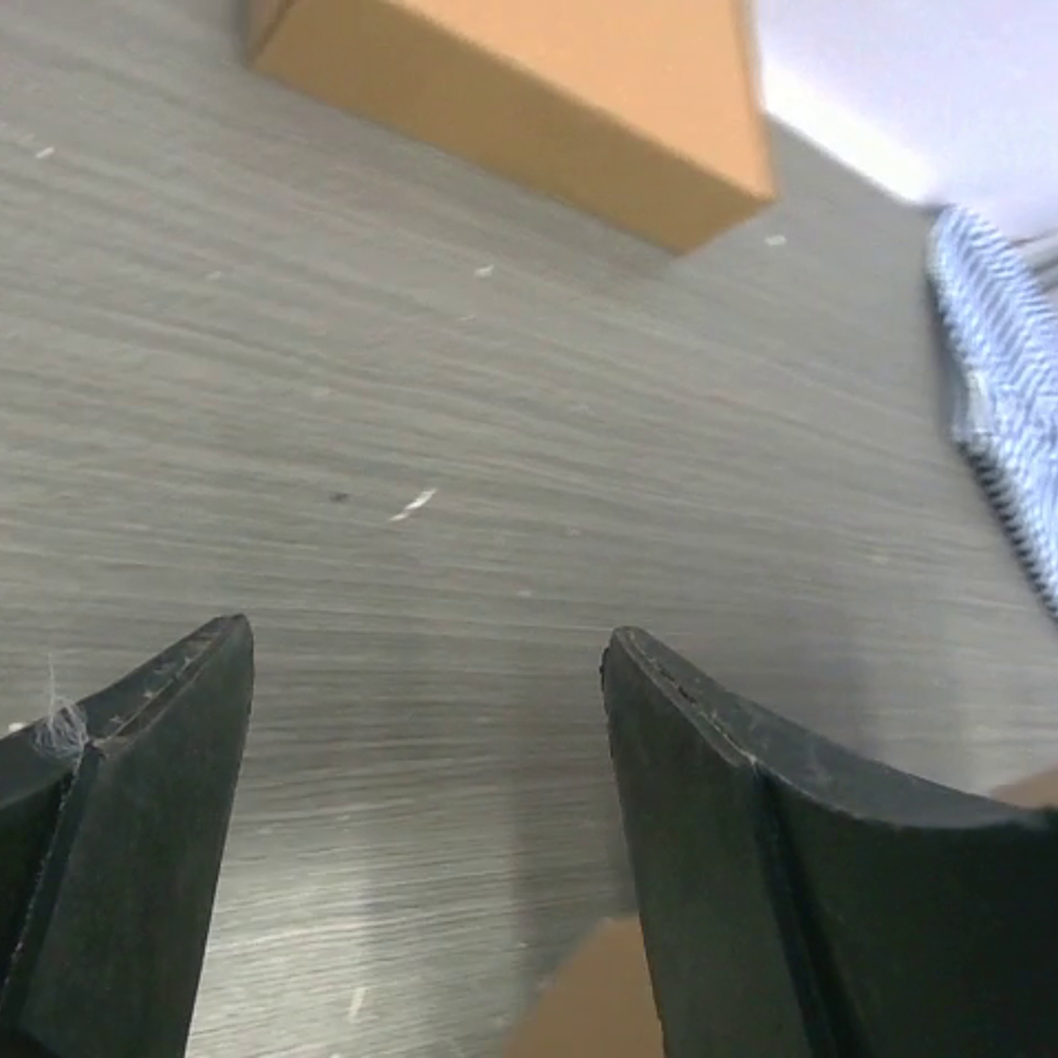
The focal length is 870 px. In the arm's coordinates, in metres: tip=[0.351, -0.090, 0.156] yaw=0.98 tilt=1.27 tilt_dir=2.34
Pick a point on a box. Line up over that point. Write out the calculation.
Box: at (616, 109)
Going straight down, the gripper lands at: (154, 712)
Offset right in the picture ≈ 0.149 m
Offset up in the picture ≈ 0.264 m
Picture right, in the arm's axes = (cos(yaw), sin(yaw)) = (cos(0.98), sin(0.98)) = (0.557, 0.830)
Picture up, in the arm's axes = (-sin(yaw), cos(yaw)) = (-0.830, 0.557)
Move = offset right × picture right + offset up × picture up = 0.149 × (0.557, 0.830) + 0.264 × (-0.830, 0.557) = (-0.136, 0.271) m
Target = tip + move = (0.351, -0.090) + (-0.136, 0.271) = (0.215, 0.181) m
Distance to move = √((-0.136)² + 0.271²) = 0.303 m
Lined up before moving (within 0.02 m)? 0.303 ≥ 0.02, so no
